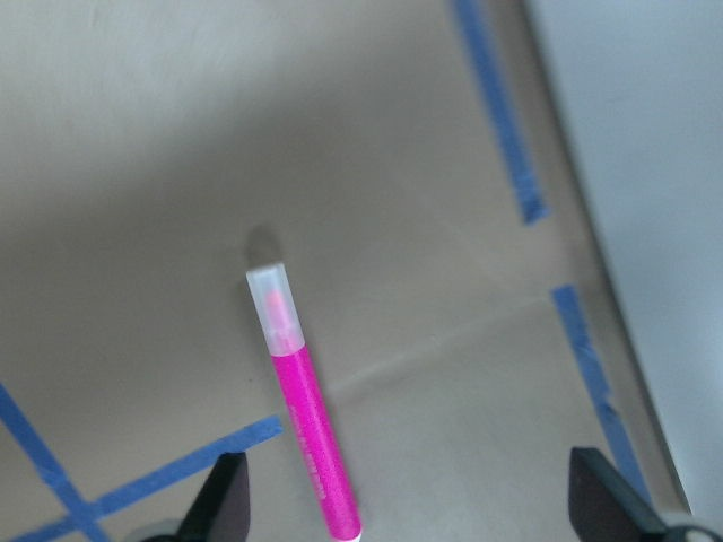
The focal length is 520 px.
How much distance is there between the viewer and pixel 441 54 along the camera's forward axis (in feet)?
0.669

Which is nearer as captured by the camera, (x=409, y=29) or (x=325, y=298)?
(x=409, y=29)

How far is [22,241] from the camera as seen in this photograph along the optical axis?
0.691 feet

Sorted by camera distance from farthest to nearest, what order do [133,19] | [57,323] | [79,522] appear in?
[79,522]
[57,323]
[133,19]

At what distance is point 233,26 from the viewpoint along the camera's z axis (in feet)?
0.647

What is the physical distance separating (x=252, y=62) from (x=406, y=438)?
175mm

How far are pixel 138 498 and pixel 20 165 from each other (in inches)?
6.05

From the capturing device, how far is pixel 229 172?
0.210 metres

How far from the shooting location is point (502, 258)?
22.6 cm

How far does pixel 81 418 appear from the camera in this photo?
0.230 m

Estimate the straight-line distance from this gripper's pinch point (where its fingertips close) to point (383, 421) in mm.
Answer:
81

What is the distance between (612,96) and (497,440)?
0.517 ft

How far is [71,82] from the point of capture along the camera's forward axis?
19.8 centimetres

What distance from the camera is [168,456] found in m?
0.237

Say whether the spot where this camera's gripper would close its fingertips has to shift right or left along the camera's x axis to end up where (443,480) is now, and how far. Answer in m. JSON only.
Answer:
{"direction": "right", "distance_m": 0.025}

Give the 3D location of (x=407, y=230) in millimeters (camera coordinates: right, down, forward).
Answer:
(18, -18, 220)

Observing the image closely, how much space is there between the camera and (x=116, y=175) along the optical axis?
0.207 m

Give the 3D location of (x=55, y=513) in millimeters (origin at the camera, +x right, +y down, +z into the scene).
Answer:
(-142, 110, 239)

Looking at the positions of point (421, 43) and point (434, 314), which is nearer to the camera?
point (421, 43)

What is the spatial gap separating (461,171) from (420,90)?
0.036 metres

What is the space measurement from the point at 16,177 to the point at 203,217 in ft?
0.240

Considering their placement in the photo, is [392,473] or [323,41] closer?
[323,41]

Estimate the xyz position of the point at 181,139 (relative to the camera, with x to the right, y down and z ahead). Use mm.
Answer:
(-72, -52, 205)

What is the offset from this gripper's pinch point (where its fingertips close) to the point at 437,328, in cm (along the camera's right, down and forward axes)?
(2.0, -3.3, 7.1)

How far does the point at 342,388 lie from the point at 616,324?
0.414ft

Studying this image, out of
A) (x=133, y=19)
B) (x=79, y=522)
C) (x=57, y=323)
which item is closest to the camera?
(x=133, y=19)

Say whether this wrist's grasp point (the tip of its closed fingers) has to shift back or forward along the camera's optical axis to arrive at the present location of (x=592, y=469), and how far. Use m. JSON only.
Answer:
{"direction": "back", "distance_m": 0.030}
